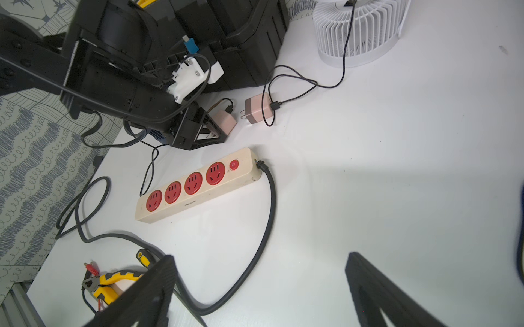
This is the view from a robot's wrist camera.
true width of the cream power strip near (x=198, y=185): 5.2 centimeters
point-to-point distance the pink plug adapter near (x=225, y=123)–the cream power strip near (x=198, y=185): 12.7 centimeters
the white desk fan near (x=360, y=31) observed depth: 26.8 centimeters
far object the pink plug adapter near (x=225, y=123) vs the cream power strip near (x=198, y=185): The pink plug adapter
